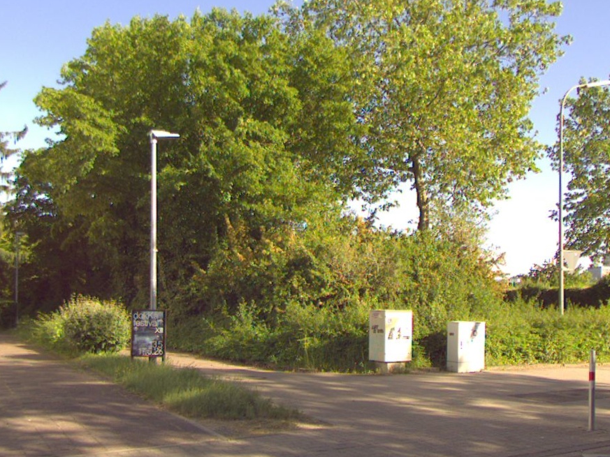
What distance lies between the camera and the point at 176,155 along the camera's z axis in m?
22.4

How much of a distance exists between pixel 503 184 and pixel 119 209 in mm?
16102

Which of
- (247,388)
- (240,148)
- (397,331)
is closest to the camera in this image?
(247,388)

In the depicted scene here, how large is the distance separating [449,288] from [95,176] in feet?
38.1

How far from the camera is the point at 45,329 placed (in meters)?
19.7

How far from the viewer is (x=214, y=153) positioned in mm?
18783

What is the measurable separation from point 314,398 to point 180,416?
2.39m

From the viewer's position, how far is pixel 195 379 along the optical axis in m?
9.87

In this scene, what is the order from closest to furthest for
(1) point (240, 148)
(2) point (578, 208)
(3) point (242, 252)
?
(1) point (240, 148)
(3) point (242, 252)
(2) point (578, 208)

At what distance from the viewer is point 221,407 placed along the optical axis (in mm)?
8744

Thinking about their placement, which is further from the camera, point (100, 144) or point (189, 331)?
point (189, 331)

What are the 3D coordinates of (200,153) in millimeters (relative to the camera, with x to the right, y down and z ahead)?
(-2805, -1925, 18529)

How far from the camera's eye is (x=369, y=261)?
19161mm

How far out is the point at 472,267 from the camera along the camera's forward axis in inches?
871

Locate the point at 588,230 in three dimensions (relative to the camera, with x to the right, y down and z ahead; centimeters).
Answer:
(1238, 14, 3126)

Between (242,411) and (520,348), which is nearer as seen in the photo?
(242,411)

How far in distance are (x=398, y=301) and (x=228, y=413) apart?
862 cm

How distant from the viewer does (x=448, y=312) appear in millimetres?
16438

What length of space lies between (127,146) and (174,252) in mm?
4033

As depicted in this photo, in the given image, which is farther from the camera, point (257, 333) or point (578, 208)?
point (578, 208)

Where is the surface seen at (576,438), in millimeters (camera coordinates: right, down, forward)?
(2986, 2242, 7652)

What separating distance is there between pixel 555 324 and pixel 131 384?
446 inches

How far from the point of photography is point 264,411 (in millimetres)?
8621
